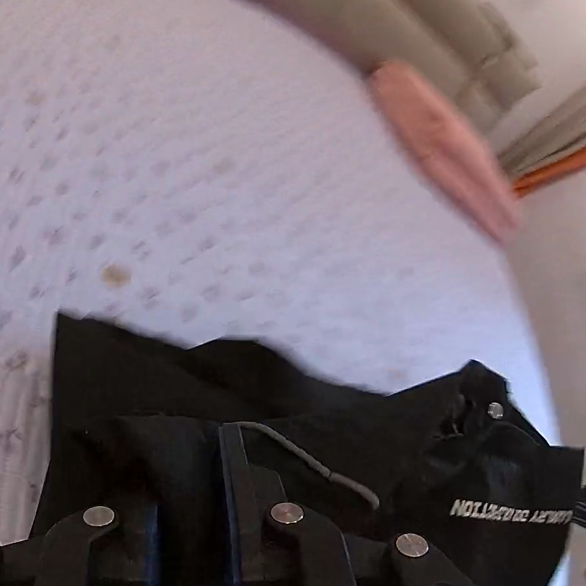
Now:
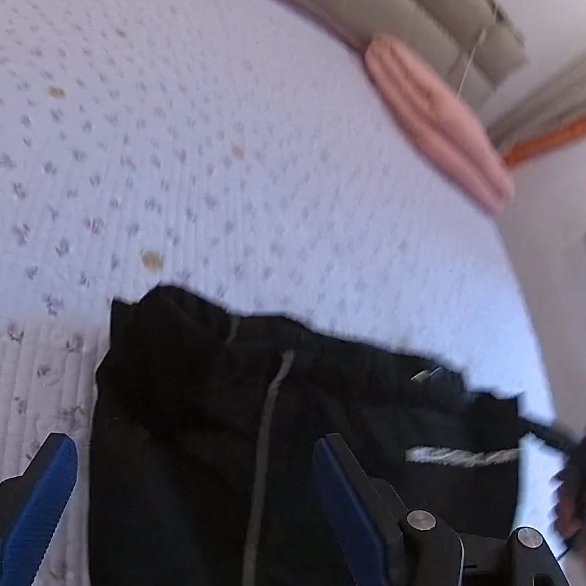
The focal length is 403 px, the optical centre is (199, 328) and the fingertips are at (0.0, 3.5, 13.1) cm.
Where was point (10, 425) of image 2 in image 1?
out of view
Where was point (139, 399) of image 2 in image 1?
[76, 425]
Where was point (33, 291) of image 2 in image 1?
out of view
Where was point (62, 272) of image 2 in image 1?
[13, 283]
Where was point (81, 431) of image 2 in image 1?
[15, 457]
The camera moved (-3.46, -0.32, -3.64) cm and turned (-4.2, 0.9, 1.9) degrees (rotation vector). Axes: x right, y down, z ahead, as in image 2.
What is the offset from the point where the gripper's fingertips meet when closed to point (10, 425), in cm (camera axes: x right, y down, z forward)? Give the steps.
Match in image 1: out of view, so can't triangulate
Depth ≈ 24.3 cm
Right of the camera ≈ -12.7 cm
Down from the camera ≈ 6.5 cm
From the fingertips = (right, down, depth) - fingertips = (-12.7, 6.5, 24.3) - (0.0, 3.5, 13.1) = (-12.7, 3.0, 11.2) cm
Is that point where the fingertips would close? no
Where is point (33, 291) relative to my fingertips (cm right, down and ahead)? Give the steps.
Match in image 1: out of view, so can't triangulate
Depth ≈ 28.8 cm
Right of the camera ≈ -12.7 cm
Down from the camera ≈ -2.9 cm
From the fingertips = (right, down, depth) - fingertips = (-12.7, -2.9, 28.8) - (0.0, 3.5, 13.1) = (-12.7, -6.4, 15.7) cm
Is that point where the fingertips would close? no
